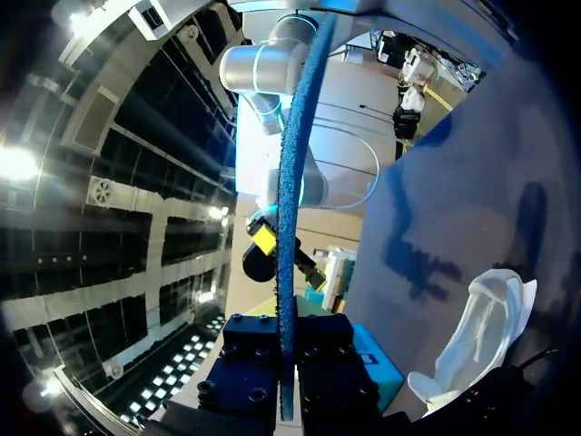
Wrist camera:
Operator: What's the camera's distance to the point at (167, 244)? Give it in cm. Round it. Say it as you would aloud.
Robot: four hundred fifty centimetres
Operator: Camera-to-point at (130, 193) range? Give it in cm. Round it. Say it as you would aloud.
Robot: three hundred fourteen centimetres
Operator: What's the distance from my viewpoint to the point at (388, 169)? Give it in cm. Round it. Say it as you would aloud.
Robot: seventy-two centimetres
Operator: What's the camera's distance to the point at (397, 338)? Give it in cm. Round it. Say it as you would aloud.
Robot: thirty-seven centimetres
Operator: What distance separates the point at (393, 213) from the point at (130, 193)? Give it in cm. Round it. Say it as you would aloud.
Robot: four hundred sixty-six centimetres
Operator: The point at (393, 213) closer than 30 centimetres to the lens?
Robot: no
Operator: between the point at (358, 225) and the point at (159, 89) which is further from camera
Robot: the point at (159, 89)
